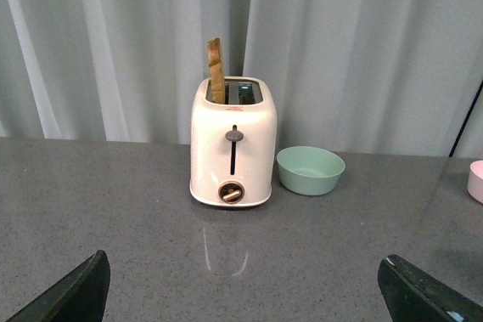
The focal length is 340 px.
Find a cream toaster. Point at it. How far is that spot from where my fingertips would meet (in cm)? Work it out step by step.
Where the fingertips would meet: at (240, 264), depth ~ 10.2 cm
Cream toaster: at (233, 133), depth ~ 46.4 cm
Ahead = object depth - fingertip depth = 46.4 - 10.2 = 36.2 cm
Right of the fingertips ~ 2.1 cm
Down from the fingertips ~ -10.2 cm
Distance = sqrt(ahead**2 + right**2 + down**2) = sqrt(36.2**2 + 2.1**2 + (-10.2)**2) = 37.7 cm
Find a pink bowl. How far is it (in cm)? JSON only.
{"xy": [476, 167], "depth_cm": 61.1}
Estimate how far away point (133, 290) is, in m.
0.409
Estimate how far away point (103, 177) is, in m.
0.654
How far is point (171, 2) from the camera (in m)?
0.622
